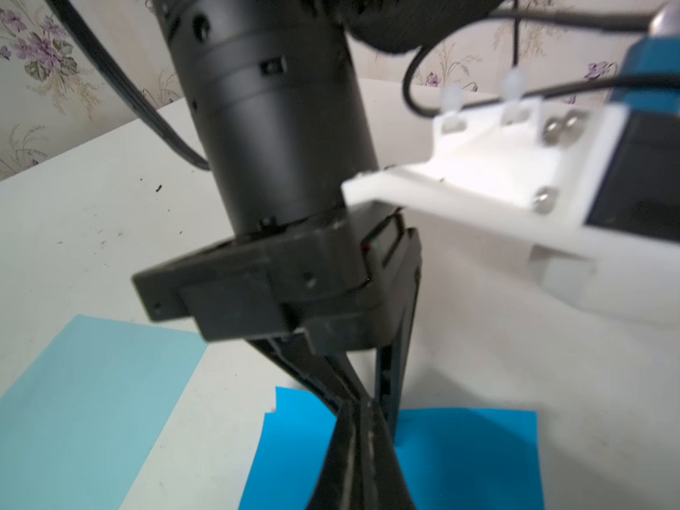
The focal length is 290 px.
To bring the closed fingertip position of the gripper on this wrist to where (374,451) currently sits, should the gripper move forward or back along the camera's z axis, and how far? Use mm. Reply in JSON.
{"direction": "back", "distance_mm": 30}

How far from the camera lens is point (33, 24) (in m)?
0.426

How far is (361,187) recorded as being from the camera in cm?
7.4

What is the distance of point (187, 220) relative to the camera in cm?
28.2

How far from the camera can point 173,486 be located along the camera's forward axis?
141 mm

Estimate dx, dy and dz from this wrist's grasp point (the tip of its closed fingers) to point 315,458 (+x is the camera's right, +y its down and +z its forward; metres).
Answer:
(-0.017, 0.040, 0.041)

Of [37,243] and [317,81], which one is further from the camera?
[37,243]

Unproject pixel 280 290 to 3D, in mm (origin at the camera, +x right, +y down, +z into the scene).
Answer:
(-13, 7, 62)

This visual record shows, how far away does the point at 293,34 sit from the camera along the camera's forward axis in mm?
79

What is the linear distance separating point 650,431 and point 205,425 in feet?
0.691

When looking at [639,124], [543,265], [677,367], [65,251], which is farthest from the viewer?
[65,251]

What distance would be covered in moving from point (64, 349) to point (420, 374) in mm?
238

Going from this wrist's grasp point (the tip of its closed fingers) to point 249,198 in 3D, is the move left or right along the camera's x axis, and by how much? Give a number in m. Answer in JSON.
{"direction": "left", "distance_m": 0.032}

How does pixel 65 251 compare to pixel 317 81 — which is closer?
pixel 317 81

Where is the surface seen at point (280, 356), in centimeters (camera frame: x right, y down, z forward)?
(-2.2, 3.6, 11.1)

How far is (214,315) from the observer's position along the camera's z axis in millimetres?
71

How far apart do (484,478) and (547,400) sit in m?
0.047

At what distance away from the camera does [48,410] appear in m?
0.178

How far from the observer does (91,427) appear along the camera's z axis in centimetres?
16.7

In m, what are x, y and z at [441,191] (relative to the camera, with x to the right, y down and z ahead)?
(0.026, -0.015, 0.071)

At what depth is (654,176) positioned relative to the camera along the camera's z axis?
6.0 cm

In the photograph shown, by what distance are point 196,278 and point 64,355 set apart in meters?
0.209

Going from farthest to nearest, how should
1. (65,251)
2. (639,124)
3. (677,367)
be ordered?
(65,251) → (677,367) → (639,124)

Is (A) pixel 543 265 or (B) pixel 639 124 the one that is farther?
(A) pixel 543 265

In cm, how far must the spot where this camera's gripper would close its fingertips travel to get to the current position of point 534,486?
8.7

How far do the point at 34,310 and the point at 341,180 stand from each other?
291 mm

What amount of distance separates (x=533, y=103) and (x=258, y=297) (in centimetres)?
8.3
